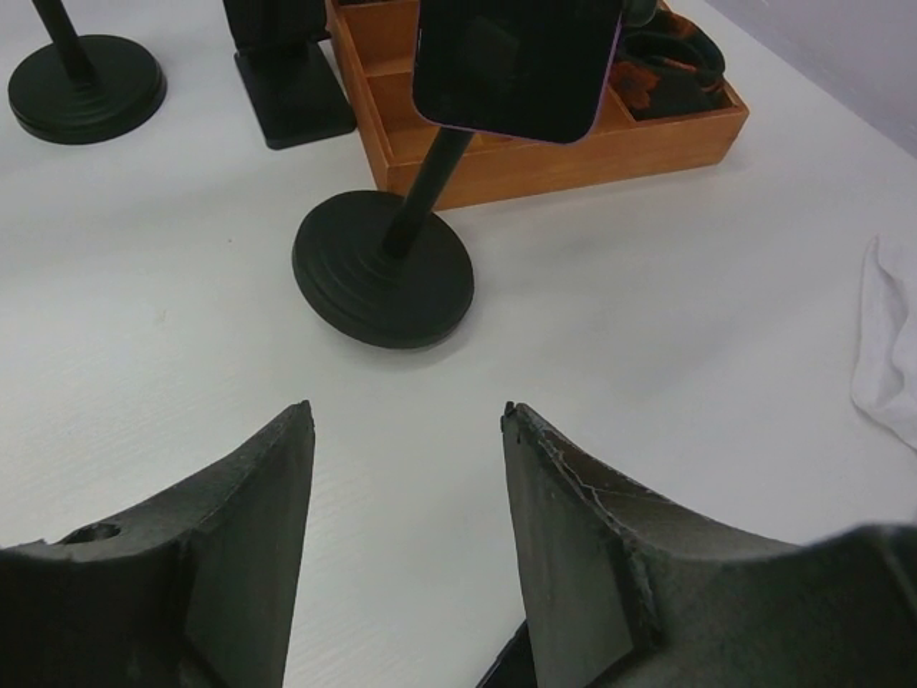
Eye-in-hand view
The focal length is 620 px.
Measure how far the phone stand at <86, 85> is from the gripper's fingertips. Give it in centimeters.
44.6 centimeters.
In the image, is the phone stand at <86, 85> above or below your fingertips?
Above.
